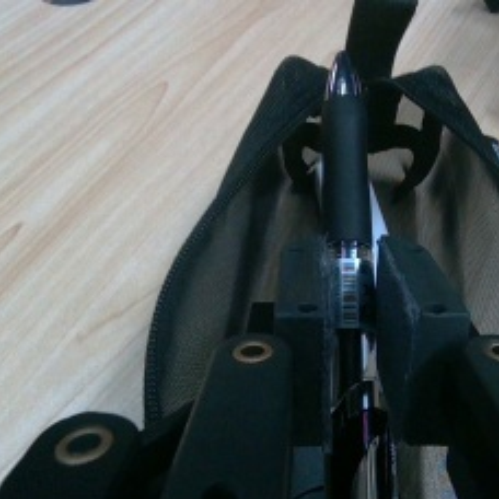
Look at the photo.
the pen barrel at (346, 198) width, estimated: 10 millimeters
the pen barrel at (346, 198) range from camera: 111 millimeters
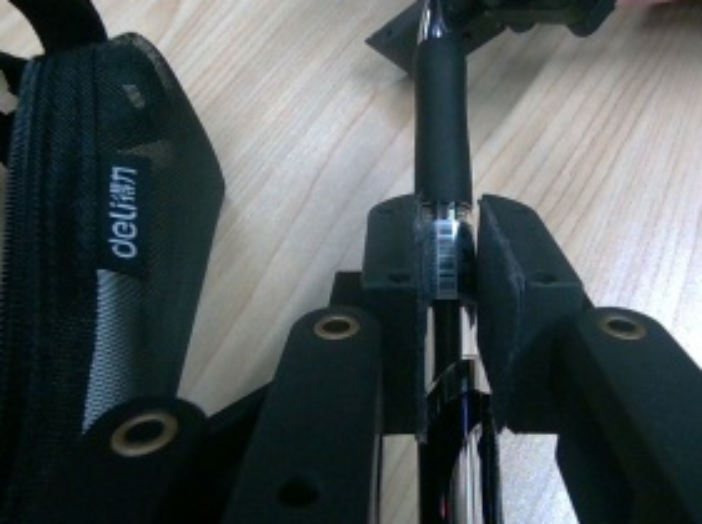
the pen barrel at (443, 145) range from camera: 110 millimeters
